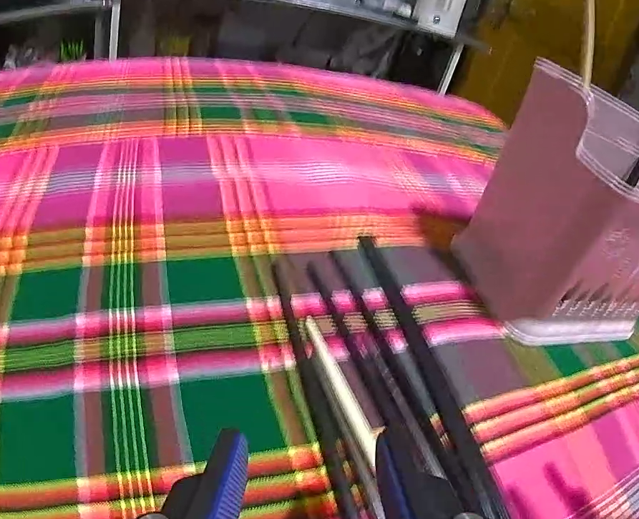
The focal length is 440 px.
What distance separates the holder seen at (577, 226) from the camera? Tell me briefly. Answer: Somewhere near 19.7 centimetres.
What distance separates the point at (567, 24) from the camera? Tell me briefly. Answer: Somewhere near 135.0 centimetres.
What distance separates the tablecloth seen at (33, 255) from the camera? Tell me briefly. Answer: Somewhere near 19.7 centimetres.
